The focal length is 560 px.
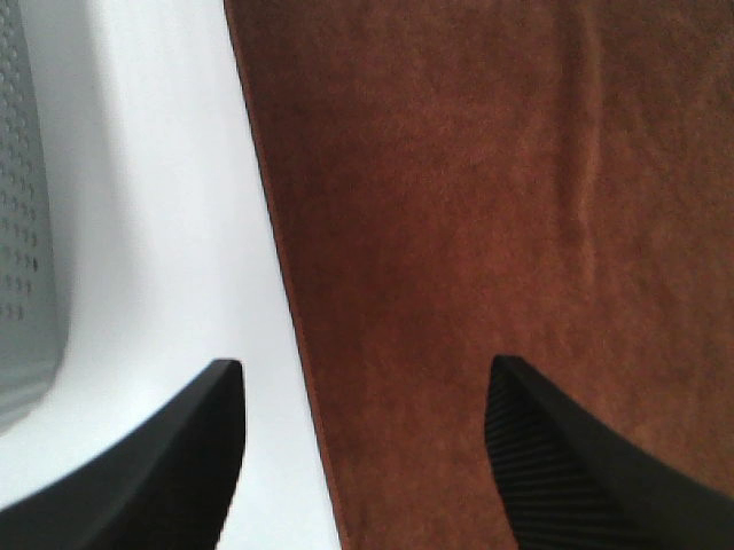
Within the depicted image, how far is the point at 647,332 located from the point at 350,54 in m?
0.24

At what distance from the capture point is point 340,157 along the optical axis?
0.32m

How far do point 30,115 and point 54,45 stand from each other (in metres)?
0.05

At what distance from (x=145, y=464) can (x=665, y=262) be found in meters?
0.35

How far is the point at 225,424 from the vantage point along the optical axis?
0.10 m

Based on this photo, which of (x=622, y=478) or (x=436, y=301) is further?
(x=436, y=301)

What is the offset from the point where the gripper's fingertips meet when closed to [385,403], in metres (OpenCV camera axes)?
(0.011, 0.051, 0.182)

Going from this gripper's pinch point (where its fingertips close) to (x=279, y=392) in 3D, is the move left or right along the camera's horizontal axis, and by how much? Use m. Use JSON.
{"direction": "left", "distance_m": 0.044}

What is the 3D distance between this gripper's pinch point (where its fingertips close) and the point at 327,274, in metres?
0.19

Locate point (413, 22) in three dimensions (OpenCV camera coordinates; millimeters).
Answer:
(29, -136, 339)

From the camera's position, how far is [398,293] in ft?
1.03

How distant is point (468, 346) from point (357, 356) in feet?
0.21

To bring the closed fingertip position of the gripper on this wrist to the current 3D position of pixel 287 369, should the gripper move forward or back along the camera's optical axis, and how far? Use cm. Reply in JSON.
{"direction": "forward", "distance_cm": 17.5}

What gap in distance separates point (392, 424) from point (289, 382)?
59 mm

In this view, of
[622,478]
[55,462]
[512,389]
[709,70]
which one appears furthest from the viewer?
[709,70]

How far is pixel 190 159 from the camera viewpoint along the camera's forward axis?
301mm

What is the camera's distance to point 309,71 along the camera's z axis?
0.32 metres

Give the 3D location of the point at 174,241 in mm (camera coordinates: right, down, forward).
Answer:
(-98, -4, 294)

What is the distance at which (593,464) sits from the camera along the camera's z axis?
0.08 meters

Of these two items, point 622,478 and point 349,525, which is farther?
point 349,525

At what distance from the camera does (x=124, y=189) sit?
29.2 cm

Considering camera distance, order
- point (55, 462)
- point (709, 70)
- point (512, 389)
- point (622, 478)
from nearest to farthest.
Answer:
point (622, 478)
point (512, 389)
point (55, 462)
point (709, 70)

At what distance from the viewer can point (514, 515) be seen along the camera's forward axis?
0.11 meters

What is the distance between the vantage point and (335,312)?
30.4 cm

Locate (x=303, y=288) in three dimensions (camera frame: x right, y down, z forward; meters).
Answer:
(-0.033, 0.021, 0.303)

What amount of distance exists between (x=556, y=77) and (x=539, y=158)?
0.06 meters

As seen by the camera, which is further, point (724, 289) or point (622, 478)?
point (724, 289)
